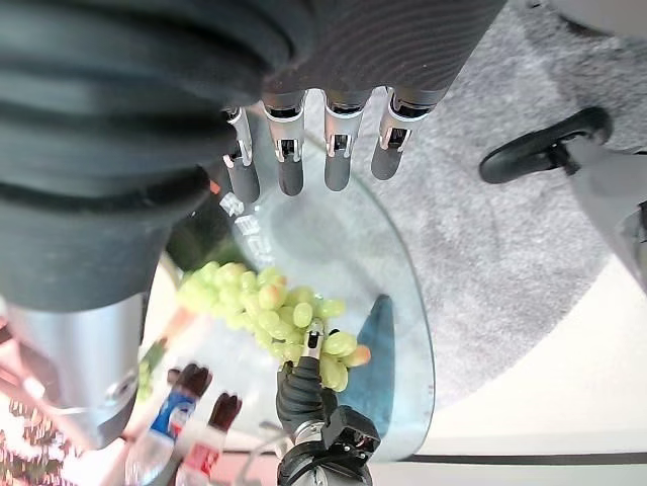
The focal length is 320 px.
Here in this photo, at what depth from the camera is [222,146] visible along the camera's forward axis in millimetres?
62

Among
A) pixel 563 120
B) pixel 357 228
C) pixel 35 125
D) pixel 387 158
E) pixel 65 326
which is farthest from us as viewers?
pixel 563 120

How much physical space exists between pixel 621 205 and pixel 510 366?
2.574 feet

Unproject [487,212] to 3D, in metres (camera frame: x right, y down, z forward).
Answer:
(0.380, -0.098, 0.680)

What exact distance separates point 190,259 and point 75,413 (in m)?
0.35

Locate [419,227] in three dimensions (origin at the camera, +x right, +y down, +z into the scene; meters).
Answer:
(0.261, -0.073, 0.755)

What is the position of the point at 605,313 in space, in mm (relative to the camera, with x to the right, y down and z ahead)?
(691, 128, 745)

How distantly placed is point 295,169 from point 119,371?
4.53 inches

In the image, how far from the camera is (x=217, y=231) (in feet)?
1.26

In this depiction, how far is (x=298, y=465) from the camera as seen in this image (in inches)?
9.84

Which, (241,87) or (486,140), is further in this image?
(486,140)

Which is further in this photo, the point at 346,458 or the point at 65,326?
the point at 346,458

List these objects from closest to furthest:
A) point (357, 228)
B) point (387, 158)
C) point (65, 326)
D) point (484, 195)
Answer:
1. point (65, 326)
2. point (387, 158)
3. point (357, 228)
4. point (484, 195)

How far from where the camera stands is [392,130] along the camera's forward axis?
134 mm

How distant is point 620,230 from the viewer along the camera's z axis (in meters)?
0.32

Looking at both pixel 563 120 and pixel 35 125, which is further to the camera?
pixel 563 120

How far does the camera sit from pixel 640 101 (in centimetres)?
49.0

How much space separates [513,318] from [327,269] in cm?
70.0

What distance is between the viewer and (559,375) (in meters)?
0.92

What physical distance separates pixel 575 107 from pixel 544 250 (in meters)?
0.30

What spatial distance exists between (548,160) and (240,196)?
589mm

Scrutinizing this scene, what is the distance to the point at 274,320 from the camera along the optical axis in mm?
334

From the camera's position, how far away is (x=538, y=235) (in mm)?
679
